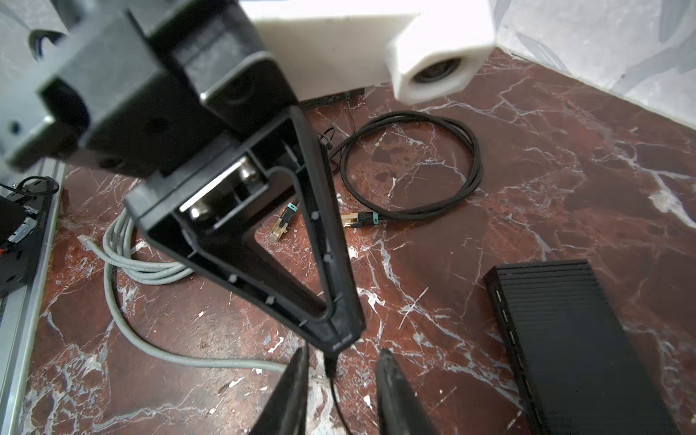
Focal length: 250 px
[INFO] tool tip to the ribbed black oblong switch at 564,339 along axis (centimetres): 5.1
[INFO] the ribbed black oblong switch at 564,339 offset from gripper (L/R) (centimetres; count right as positive): 15.5
